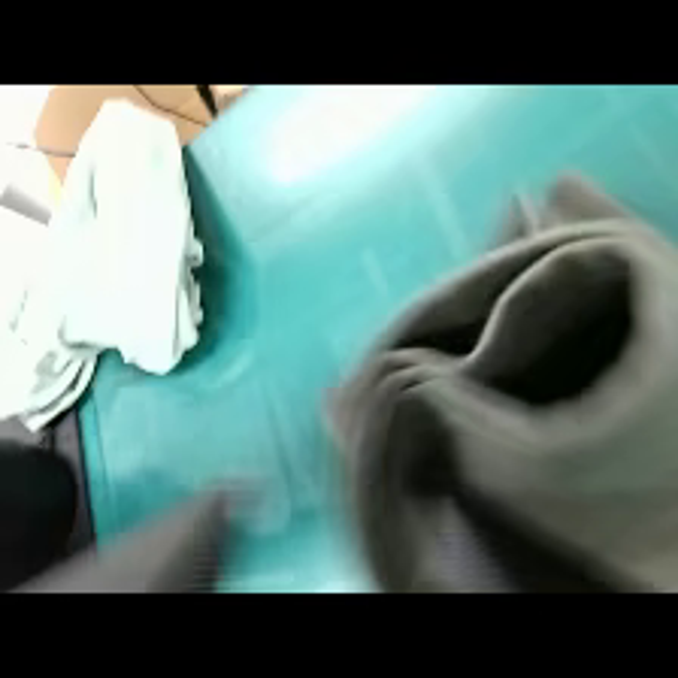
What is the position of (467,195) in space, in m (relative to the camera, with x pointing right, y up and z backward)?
(0.103, 0.108, -0.412)

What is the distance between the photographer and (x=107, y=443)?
0.54m

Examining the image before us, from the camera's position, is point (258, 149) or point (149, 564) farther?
point (258, 149)

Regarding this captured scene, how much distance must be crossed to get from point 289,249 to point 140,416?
6.67 inches

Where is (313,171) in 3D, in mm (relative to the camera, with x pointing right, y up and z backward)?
(13, 145, -489)

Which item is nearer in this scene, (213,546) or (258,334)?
(213,546)

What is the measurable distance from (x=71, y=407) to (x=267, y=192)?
23.9 centimetres

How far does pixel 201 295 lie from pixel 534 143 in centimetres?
25.2

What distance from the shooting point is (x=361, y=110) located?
0.48m

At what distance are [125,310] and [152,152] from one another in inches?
4.53

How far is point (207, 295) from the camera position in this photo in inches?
20.39

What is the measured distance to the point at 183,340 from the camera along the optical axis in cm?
47.9

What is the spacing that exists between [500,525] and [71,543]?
449 mm

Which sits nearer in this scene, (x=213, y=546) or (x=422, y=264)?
(x=213, y=546)

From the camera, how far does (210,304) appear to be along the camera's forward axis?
513mm

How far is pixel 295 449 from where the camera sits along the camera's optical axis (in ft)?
1.44

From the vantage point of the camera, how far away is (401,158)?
0.45m

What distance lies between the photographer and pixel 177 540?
0.12 meters

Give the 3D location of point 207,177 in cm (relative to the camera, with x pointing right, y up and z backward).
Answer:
(-6.9, 15.8, -55.0)

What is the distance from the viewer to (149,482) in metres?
0.50

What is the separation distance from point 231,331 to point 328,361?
8.9 cm
